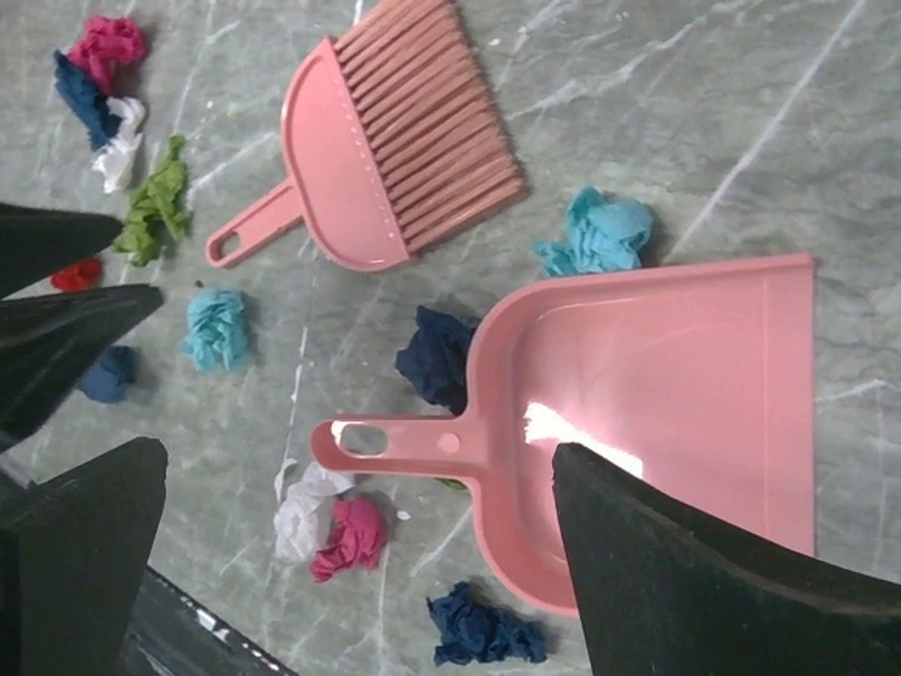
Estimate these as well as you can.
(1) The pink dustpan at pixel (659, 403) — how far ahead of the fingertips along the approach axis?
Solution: 84 mm.
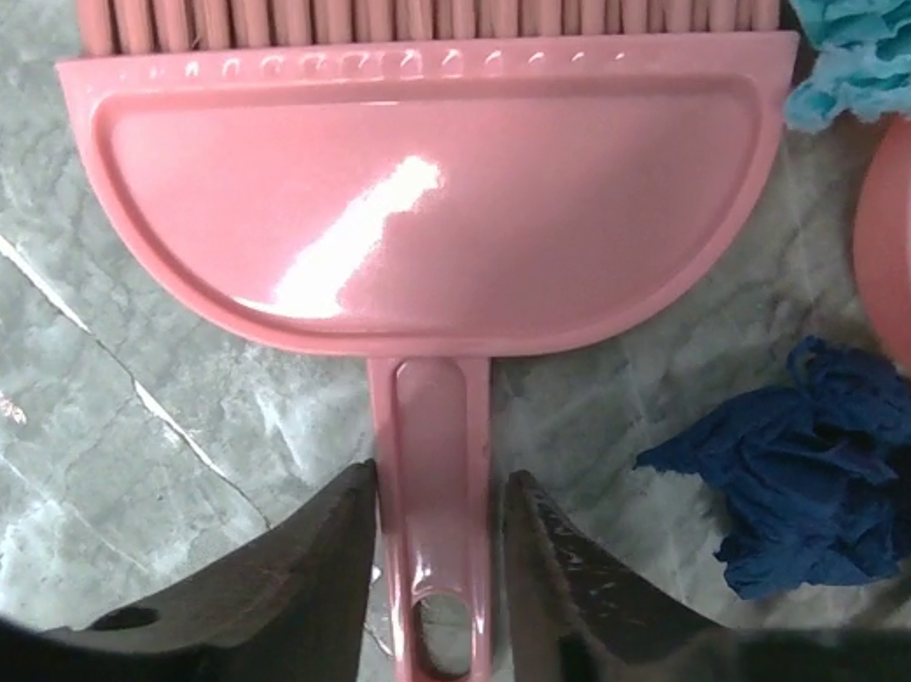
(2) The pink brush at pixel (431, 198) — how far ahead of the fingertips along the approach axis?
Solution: 28 mm.
